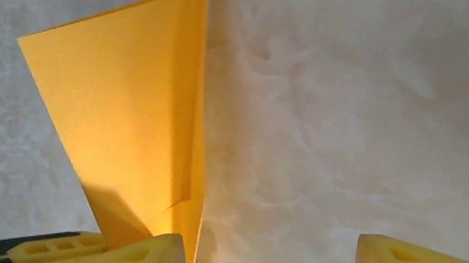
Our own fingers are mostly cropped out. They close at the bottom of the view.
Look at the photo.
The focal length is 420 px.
Q1. To center the gripper on the paper at (139, 196), go left or right? Reply in plain English.
A1. Measured against the claw, the paper at (139, 196) lies left.

Q2. How far in the gripper's pointing direction does the paper at (139, 196) lie beyond the fingertips? Reply in plain English.
A2. Along the gripper's pointing direction, the paper at (139, 196) lies ahead of the fingertips by 7.3 cm.

